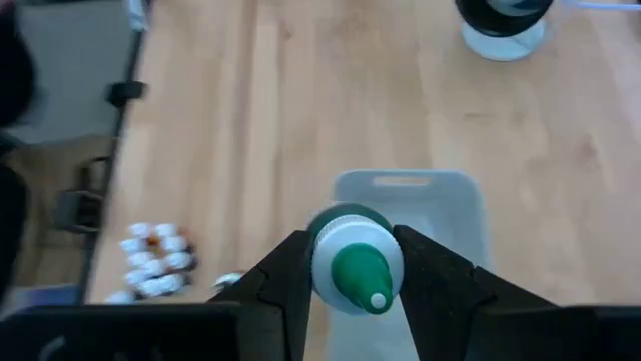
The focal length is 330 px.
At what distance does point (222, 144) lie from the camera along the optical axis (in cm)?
43.4

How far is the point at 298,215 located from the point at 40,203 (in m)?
0.64

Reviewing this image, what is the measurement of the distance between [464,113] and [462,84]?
0.143 ft

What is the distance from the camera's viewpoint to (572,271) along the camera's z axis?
336mm

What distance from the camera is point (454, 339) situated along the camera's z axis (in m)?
0.07

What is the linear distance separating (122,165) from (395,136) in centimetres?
36.7

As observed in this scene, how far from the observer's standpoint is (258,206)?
15.73 inches

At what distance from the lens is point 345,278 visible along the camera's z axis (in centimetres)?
8.4

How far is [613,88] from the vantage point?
398 millimetres

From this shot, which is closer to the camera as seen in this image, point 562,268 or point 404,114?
point 562,268

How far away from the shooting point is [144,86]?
18.95 inches

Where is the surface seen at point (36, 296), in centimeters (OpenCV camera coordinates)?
(-53.9, 21.4, 61.0)

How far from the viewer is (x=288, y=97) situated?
0.45 m

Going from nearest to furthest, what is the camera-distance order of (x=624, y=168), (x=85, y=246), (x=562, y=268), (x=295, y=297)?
1. (x=295, y=297)
2. (x=562, y=268)
3. (x=624, y=168)
4. (x=85, y=246)

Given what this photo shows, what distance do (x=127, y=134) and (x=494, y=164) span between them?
0.49m

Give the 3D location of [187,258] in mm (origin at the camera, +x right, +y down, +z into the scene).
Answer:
(-149, 84, 361)

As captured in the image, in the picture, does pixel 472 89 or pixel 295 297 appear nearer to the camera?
pixel 295 297

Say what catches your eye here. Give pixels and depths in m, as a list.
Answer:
- grey tray (440,196): 0.340 m
- white collar (326,263): 0.091 m
- food coloring bottle (358,270): 0.083 m
